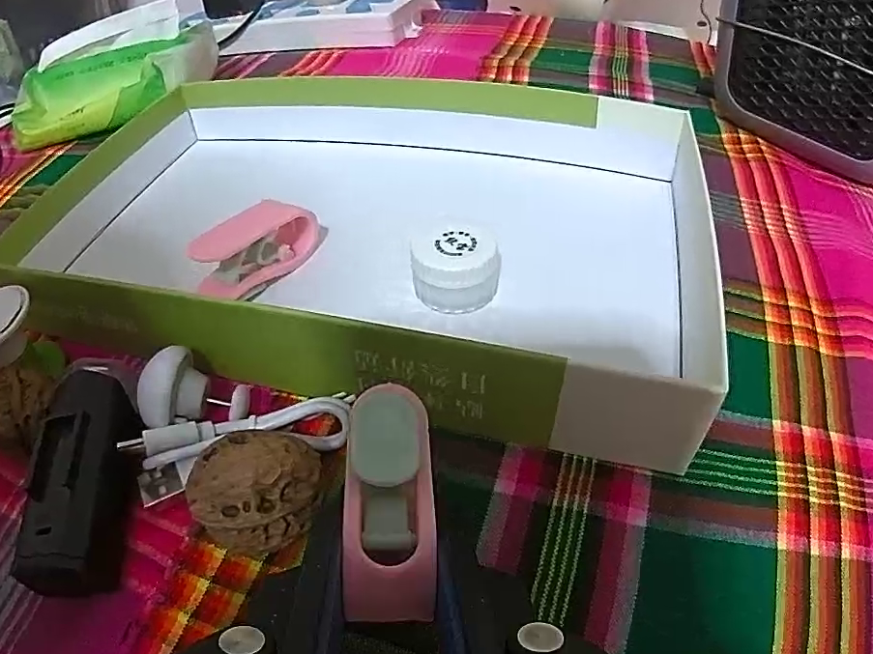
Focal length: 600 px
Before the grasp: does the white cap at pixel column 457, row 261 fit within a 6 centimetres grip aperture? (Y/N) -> Y
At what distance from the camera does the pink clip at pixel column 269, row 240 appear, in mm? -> 194 millimetres
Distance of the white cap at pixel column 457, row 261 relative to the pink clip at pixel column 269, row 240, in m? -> 0.065 metres
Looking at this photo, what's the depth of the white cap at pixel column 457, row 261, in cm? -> 17.4 centimetres
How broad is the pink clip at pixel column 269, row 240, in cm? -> 2.6 centimetres
